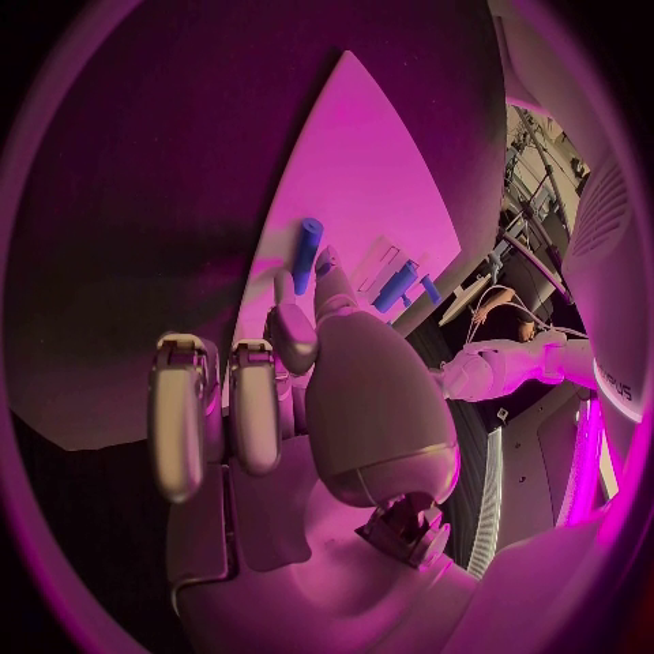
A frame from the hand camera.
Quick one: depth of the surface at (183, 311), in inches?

4.7

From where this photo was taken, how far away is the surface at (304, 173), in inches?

3.7

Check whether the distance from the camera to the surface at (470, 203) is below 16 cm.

no

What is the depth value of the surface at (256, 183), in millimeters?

88

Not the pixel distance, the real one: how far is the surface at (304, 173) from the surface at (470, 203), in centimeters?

26.8

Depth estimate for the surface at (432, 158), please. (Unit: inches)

4.7

